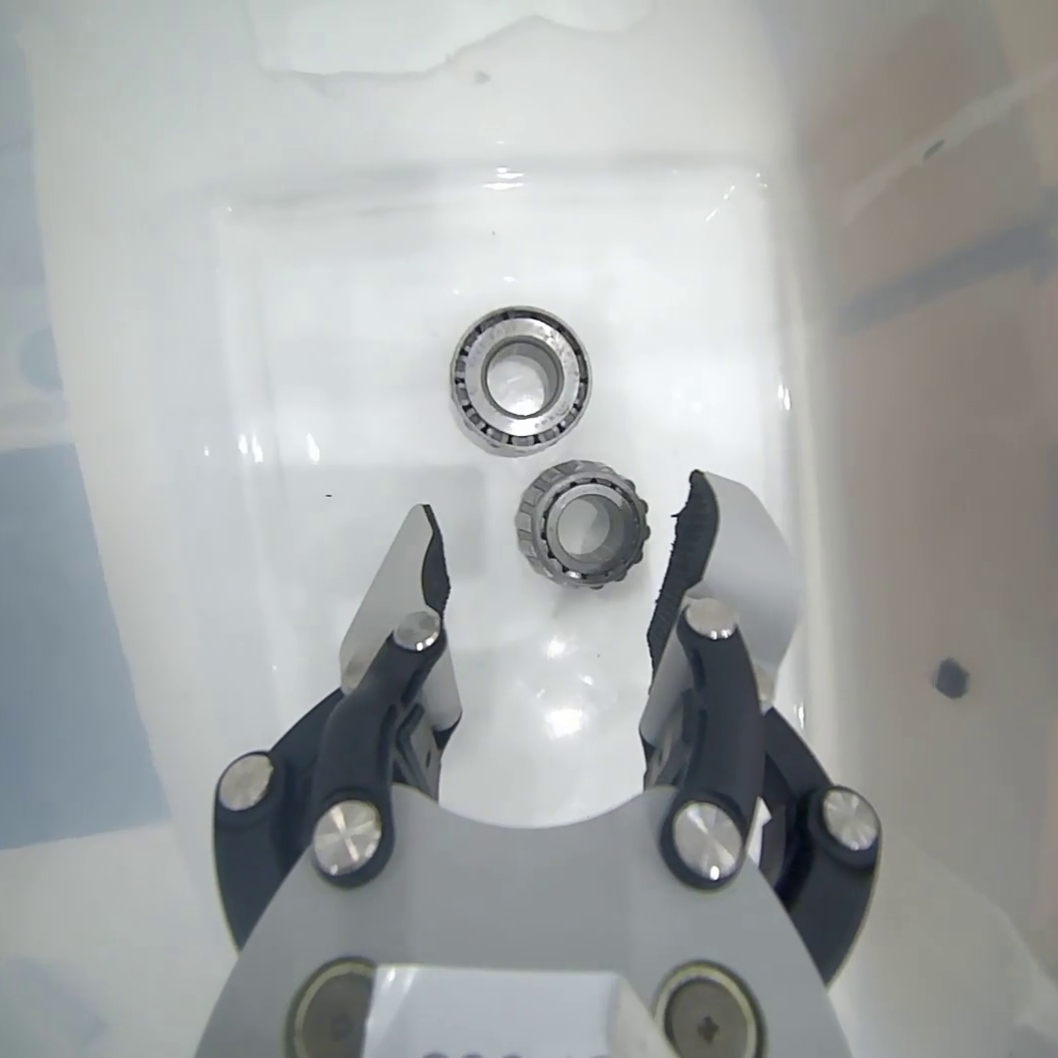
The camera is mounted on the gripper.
Is the smaller steel roller bearing near (x=581, y=524)'s width under 20 millimeters? (Y/N)
N.

What's the z-distance of the smaller steel roller bearing near (x=581, y=524) from the camera in mm? A rough figure will do.
145 millimeters.

How far from the smaller steel roller bearing near (x=581, y=524) is the larger steel tapered roller bearing near (x=519, y=378) in mm? A rough figure will do.
47 millimeters.

